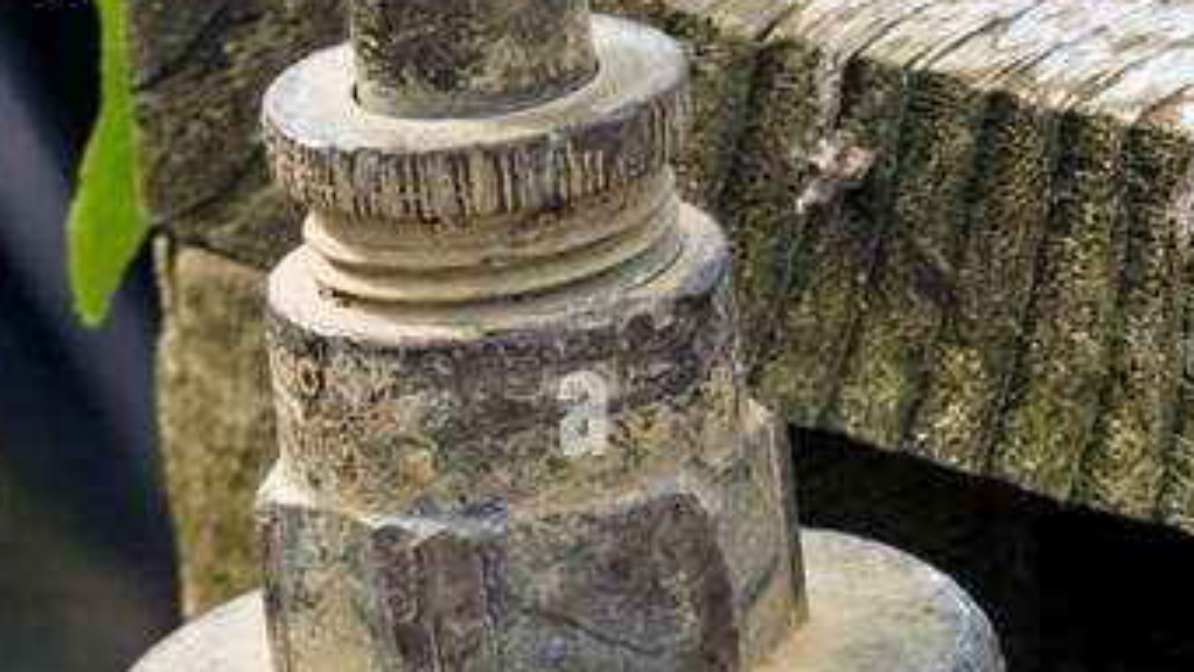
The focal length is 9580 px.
From where the picture was taken, point column 470, row 232 is about seventeen inches away.
The camera sees the knurled nut at pixel column 477, row 145 at a depth of seventeen inches.
The hexagonal nut at pixel column 533, row 603 has a depth from the camera of seventeen inches.
The distance separating point column 575, row 92 and the hexagonal nut at pixel column 533, row 603 is roughly one inch.
The camera's distance to point column 575, row 92 comes out to seventeen inches.
The depth of point column 660, row 309 is seventeen inches.
Point column 698, row 565 is at a depth of seventeen inches.
